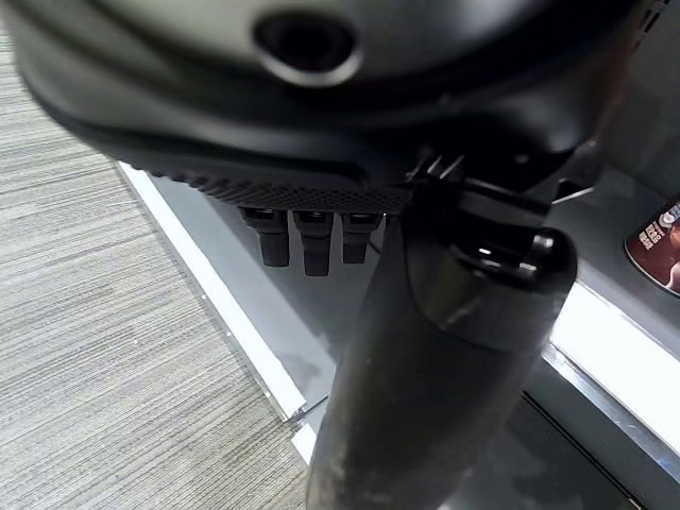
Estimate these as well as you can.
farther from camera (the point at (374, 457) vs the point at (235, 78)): The point at (374, 457).
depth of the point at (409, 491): 7.7 centimetres.
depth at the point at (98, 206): 71.7 centimetres.
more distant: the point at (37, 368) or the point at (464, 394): The point at (37, 368).
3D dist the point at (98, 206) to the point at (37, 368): 35.6 centimetres.
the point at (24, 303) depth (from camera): 58.6 centimetres.
